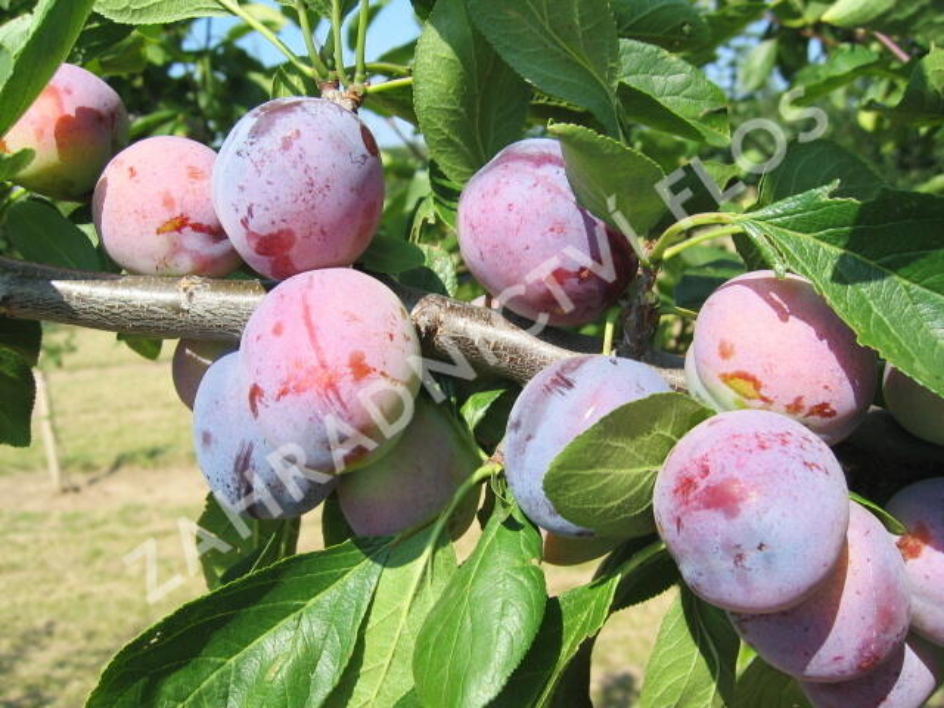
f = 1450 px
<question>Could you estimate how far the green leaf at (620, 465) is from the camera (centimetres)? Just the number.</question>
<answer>32.5</answer>
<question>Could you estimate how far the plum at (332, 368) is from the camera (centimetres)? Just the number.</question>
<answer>34.2</answer>
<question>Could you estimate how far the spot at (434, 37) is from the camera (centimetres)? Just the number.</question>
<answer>37.9</answer>
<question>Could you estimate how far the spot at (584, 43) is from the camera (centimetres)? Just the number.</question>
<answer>35.7</answer>
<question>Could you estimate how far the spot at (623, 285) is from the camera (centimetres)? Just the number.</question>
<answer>36.9</answer>
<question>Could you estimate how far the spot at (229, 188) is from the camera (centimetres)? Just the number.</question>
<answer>36.4</answer>
